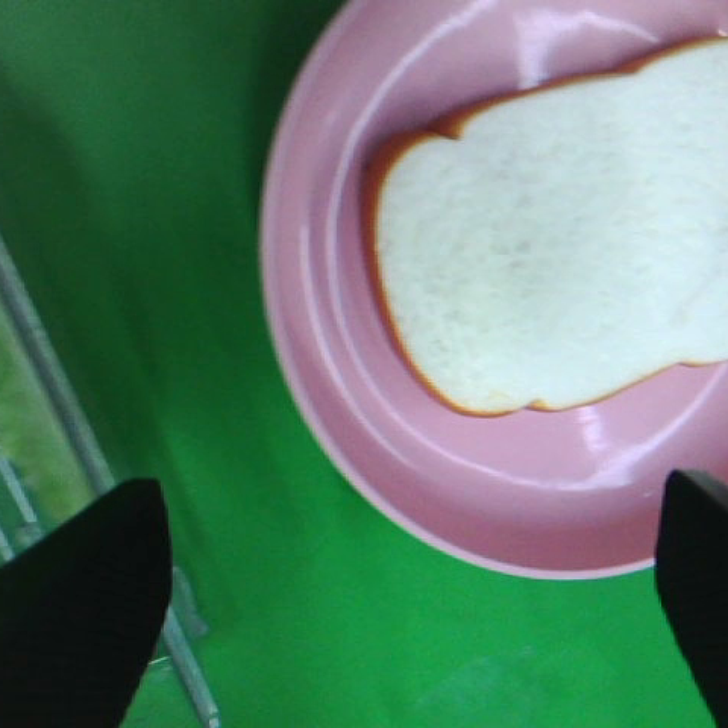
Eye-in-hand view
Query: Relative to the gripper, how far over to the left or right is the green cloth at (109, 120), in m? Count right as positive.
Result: -0.085
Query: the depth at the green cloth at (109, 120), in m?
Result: 0.215
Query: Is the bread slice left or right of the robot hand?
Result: right
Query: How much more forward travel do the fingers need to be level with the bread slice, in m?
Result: 0.119
